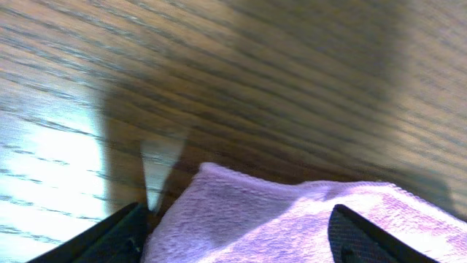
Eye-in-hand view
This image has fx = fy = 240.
Distance from the fingertips to the cloth at pixel [242, 218]: 12 mm.
